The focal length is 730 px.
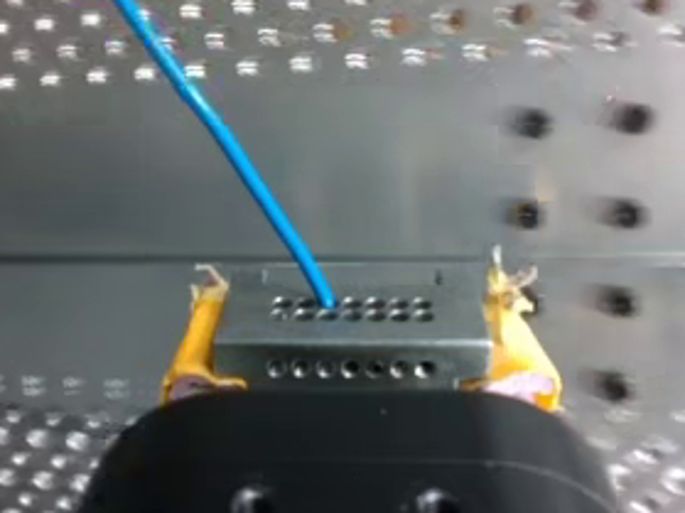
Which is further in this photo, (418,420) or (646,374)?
(646,374)

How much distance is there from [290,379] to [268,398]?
0.104 ft

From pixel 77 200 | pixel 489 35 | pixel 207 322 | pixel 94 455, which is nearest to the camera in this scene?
pixel 207 322

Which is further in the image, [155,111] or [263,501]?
[155,111]

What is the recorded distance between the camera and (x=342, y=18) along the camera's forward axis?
0.250 meters

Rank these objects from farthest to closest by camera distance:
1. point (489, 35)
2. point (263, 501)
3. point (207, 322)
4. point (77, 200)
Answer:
point (77, 200) > point (489, 35) > point (207, 322) > point (263, 501)

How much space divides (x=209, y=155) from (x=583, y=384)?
0.157 metres

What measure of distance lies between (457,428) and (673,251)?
186mm

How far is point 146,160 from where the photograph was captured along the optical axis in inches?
11.02

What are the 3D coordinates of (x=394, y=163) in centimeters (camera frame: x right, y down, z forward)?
(1.8, -3.2, 25.6)

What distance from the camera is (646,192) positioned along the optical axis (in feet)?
0.778

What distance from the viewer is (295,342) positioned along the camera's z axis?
0.369ft

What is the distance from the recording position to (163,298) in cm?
29.1

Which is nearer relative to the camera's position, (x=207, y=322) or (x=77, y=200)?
(x=207, y=322)

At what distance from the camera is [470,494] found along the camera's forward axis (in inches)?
2.84

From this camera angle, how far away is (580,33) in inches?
9.13

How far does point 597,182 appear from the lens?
0.240 meters

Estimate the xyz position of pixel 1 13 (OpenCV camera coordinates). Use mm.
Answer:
(-129, -92, 282)

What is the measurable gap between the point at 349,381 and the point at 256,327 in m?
0.017

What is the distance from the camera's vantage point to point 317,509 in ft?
0.232

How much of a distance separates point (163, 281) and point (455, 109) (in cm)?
13.1

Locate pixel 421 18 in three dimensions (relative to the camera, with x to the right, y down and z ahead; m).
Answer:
(0.026, -0.078, 0.243)

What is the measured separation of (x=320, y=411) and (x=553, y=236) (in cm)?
18.2
